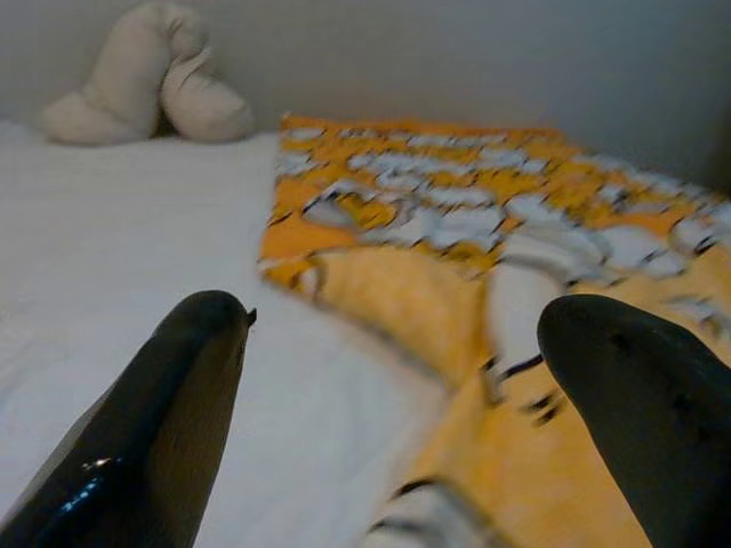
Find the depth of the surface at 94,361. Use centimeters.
It's 37.3 centimeters away.
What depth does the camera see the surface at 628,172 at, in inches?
It's roughly 35.1 inches from the lens.
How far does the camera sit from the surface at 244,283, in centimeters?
Depth: 49.6 centimeters.
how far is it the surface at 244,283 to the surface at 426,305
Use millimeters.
Straight line: 215 millimeters.
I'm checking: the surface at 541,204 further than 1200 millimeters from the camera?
no
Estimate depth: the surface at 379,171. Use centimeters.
It's 84.8 centimeters away.
